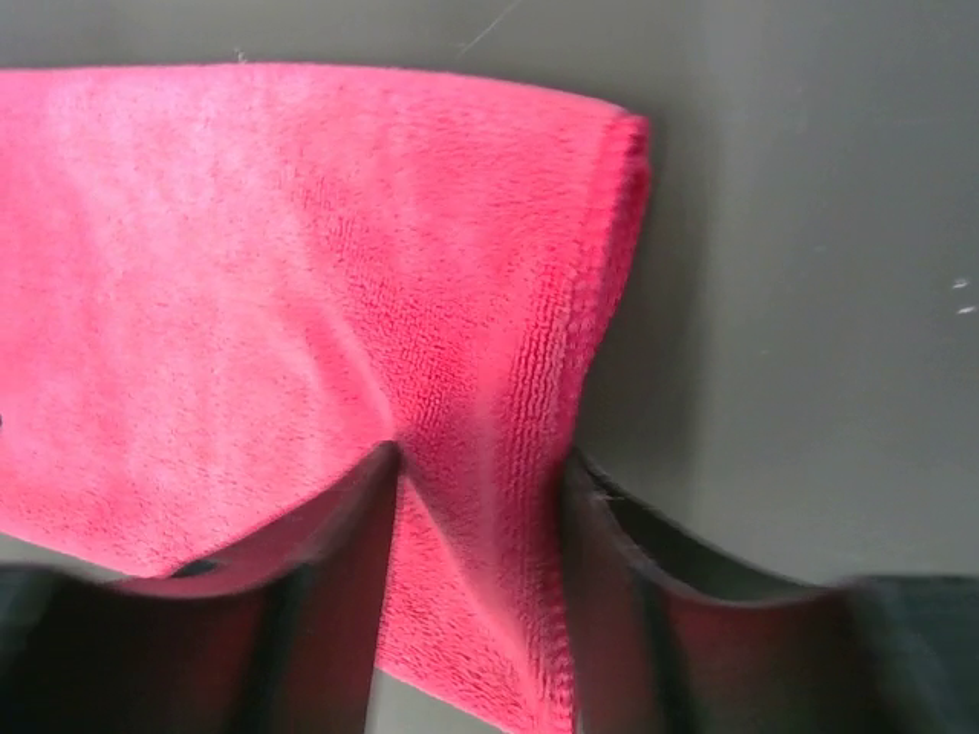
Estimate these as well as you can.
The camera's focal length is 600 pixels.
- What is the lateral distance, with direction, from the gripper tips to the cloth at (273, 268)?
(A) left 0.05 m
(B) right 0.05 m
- A
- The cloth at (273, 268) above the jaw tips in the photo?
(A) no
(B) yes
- B
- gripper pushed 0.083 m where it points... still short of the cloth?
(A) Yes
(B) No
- B
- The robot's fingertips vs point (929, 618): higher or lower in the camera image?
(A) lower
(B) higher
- B
